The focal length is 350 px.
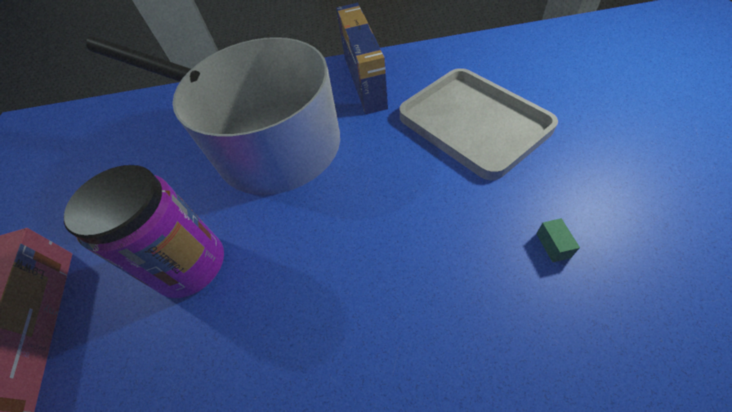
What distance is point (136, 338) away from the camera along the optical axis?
0.386m

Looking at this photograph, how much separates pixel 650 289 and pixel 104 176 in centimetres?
55.6

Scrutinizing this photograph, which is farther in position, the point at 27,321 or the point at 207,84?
the point at 207,84

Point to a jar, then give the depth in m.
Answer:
(145, 230), 0.311 m

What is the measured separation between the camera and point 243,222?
1.509ft

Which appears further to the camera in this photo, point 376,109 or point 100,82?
point 100,82

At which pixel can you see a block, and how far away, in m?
(557, 239), 0.372 m

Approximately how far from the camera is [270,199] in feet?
1.566

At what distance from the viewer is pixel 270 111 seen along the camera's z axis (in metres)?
0.580

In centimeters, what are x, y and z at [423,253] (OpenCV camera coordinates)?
(6.8, 5.5, 40.7)

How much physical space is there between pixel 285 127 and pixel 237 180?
11.8 centimetres

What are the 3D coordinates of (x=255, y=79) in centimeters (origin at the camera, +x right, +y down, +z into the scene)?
(-17.4, -19.9, 54.6)

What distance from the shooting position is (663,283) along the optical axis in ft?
1.178

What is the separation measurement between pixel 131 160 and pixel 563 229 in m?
0.624

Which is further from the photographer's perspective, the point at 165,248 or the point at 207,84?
the point at 207,84

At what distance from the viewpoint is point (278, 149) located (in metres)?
0.418

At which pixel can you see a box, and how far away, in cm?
(363, 58), 48.5 cm

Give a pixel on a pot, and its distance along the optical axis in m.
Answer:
(250, 103), 0.570 m

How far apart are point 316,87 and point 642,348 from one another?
0.507 meters

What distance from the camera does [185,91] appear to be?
0.466 m

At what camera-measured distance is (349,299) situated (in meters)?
0.385
